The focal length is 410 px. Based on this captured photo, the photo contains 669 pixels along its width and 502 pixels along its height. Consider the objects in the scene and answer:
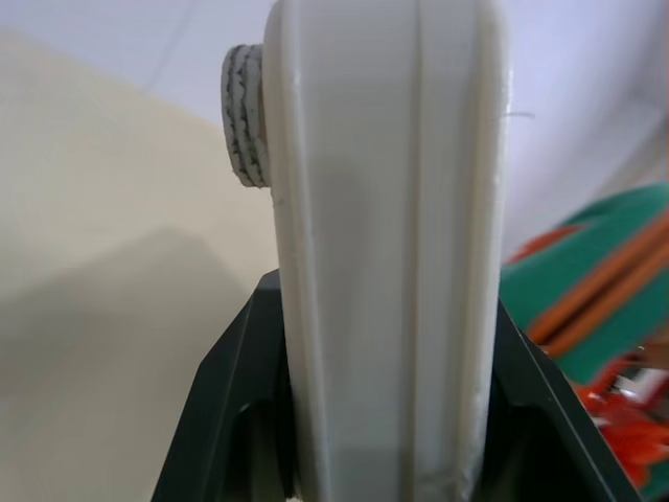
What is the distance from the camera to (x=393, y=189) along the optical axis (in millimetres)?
57

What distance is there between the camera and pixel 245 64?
6.3 cm

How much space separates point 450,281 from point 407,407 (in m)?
0.02

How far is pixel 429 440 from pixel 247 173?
0.05 metres

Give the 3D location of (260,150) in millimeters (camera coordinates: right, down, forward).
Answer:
(-11, -16, 64)

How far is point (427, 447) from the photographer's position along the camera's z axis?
0.06 meters

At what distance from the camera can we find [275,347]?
0.06 meters

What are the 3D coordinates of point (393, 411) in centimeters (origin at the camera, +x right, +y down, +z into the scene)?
(0.8, 2.3, 5.8)

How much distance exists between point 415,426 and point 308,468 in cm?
1.7

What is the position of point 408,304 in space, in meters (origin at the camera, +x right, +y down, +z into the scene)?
(0.010, 0.007, 0.057)

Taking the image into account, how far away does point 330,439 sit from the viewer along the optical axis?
0.06 m

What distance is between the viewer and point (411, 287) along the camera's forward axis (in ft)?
0.19

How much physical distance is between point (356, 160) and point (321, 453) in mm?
43

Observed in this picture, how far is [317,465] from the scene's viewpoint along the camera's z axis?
0.06 m

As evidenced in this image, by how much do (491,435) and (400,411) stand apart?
14mm

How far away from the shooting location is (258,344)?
2.50 inches

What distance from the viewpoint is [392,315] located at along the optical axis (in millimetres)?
57
